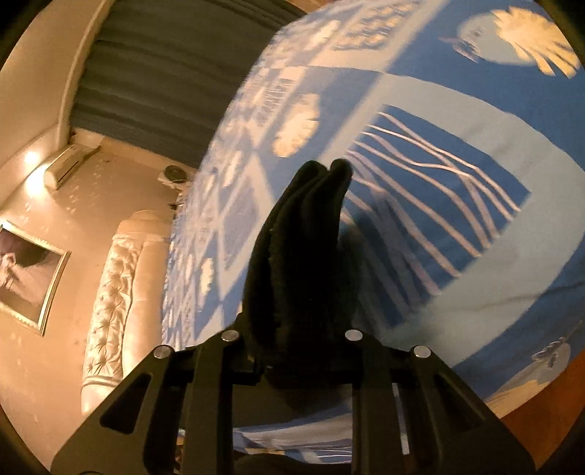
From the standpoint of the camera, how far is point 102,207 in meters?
1.804

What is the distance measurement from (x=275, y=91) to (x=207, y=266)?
1.628 feet

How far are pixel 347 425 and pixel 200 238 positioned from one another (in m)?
0.727

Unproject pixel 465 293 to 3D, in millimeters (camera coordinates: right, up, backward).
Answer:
(97, -33, -96)

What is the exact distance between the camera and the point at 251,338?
75mm

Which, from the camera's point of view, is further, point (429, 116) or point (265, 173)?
point (265, 173)

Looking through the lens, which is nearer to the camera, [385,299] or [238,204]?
[385,299]

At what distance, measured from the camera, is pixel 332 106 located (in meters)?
0.253

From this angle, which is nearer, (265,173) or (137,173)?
(265,173)

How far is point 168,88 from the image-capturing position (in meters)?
2.023

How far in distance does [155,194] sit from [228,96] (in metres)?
1.505

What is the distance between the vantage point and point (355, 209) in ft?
0.605

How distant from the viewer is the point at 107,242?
5.269ft

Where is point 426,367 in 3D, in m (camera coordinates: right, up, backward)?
(0.043, -0.043, -0.054)

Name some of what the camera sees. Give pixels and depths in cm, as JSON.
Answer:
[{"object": "pants", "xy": [307, 240], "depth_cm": 9.7}, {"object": "cover", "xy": [457, 204], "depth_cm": 11.1}]

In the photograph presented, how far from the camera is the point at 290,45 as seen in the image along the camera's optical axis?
0.596 metres

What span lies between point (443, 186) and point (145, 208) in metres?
2.707

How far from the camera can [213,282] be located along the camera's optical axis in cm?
46.4
